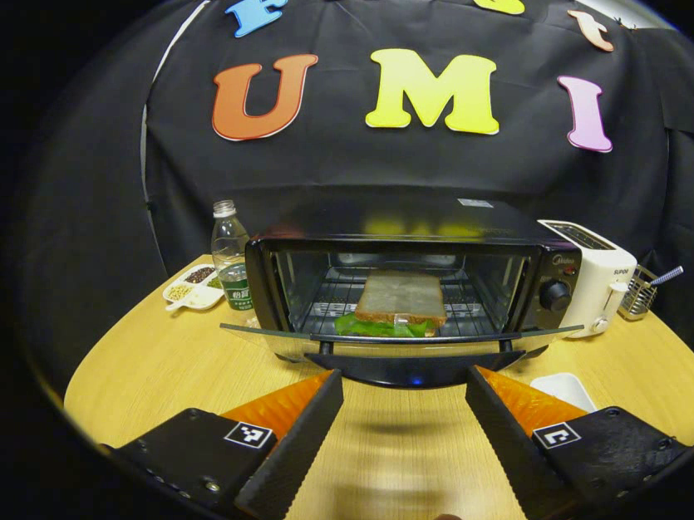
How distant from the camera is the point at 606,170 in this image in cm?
42.6

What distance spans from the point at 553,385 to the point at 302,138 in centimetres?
71.7

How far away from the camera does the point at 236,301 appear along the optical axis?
13.20 inches

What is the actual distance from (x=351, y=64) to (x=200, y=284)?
26.03 inches

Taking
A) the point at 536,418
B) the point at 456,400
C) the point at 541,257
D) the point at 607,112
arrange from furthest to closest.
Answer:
the point at 607,112, the point at 456,400, the point at 541,257, the point at 536,418

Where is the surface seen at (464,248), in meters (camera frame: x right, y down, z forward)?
(0.094, -0.010, 0.198)

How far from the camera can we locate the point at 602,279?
21.5 cm

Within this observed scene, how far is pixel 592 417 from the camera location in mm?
47

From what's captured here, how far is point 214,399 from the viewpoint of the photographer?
25.5 centimetres

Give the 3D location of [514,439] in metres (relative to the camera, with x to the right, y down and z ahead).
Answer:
(0.055, 0.077, 0.061)

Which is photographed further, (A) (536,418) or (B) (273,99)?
(B) (273,99)

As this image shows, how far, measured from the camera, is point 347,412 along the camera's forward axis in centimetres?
24.4

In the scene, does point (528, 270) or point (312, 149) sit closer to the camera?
point (528, 270)

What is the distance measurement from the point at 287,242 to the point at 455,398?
0.253 meters

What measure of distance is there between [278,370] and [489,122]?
0.714m

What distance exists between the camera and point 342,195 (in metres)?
0.630

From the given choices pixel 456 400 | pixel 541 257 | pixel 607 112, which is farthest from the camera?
pixel 607 112

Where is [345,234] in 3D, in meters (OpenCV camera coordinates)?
(-0.002, -0.024, 0.220)

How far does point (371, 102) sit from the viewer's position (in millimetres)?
533

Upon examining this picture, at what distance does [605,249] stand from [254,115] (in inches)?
32.07

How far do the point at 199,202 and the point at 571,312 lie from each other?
90.0 centimetres

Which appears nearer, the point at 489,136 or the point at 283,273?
the point at 283,273

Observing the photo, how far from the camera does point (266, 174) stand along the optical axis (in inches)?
24.88
